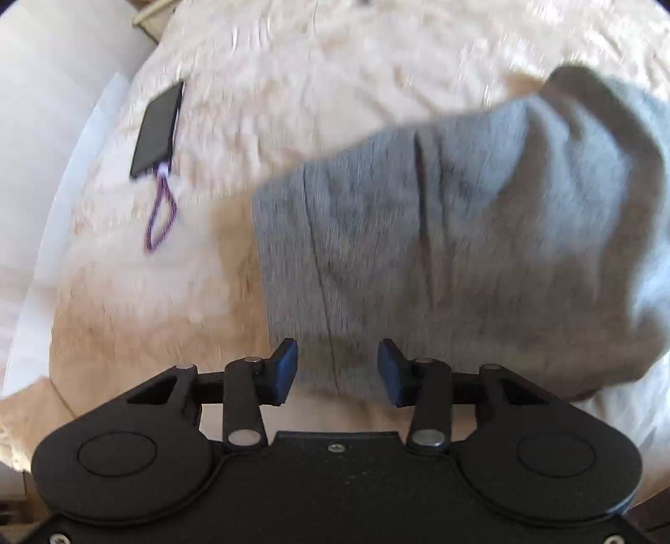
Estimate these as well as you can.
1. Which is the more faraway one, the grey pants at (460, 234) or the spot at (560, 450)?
the grey pants at (460, 234)
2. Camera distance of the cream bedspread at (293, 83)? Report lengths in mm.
~269 mm
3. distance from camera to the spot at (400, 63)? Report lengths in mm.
~241 mm
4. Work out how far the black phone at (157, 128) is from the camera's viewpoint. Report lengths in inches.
~12.8 in
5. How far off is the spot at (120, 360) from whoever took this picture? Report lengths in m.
~0.248 m
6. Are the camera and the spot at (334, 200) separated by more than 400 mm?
no
